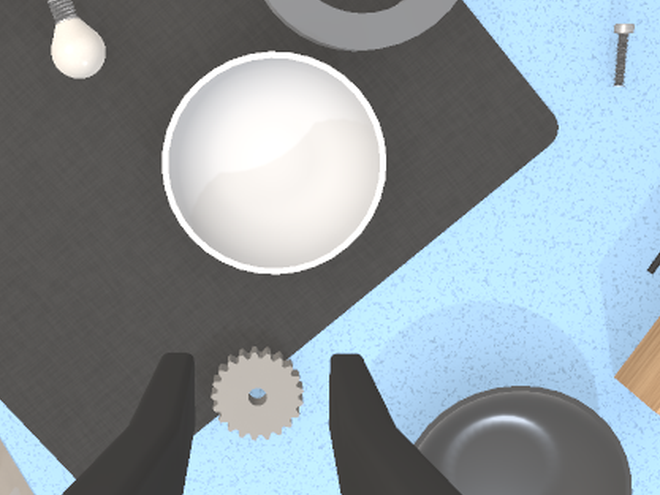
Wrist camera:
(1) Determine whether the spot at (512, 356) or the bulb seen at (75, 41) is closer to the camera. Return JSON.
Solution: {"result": "bulb seen at (75, 41)"}
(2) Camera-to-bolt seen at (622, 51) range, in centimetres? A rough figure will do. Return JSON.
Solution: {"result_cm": 40}
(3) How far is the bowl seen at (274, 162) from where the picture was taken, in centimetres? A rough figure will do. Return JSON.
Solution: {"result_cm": 40}
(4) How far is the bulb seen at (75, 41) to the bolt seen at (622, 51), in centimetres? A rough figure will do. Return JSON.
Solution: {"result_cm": 27}
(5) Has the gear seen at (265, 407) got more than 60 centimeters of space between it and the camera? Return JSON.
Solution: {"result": false}
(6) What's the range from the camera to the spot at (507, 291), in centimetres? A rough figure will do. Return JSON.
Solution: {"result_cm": 43}
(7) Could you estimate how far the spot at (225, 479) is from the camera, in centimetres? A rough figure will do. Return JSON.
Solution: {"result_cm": 44}
